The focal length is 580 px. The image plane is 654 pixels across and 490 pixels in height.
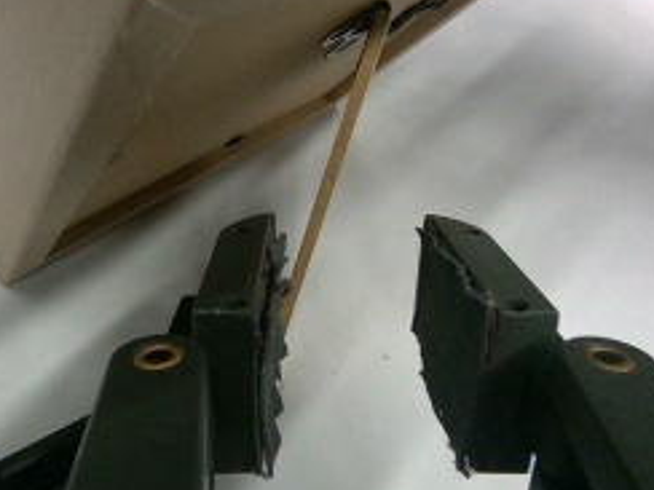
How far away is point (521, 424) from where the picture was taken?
0.072m

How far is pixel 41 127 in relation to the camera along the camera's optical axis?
2.68 inches

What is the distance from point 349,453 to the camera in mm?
138

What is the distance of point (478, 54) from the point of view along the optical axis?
0.245 metres

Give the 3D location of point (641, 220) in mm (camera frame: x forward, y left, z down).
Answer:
(217, -114, -9)

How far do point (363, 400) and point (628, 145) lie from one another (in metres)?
0.166

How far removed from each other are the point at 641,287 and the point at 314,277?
113mm

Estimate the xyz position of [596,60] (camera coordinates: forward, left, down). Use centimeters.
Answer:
(27.0, -12.2, -8.4)

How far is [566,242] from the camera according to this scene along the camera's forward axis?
7.84 inches

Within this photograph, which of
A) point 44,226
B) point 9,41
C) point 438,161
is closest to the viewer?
point 9,41

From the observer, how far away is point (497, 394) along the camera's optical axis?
0.231ft

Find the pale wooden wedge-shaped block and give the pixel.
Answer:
[129,73]

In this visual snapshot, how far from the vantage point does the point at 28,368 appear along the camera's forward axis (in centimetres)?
12.6

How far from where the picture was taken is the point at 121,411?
0.060 meters

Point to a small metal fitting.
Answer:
(363, 25)

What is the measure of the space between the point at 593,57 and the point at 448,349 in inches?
9.38

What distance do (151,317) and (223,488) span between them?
1.73 inches

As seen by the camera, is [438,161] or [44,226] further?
[438,161]

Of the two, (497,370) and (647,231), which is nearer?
(497,370)

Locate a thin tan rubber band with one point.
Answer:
(336,159)
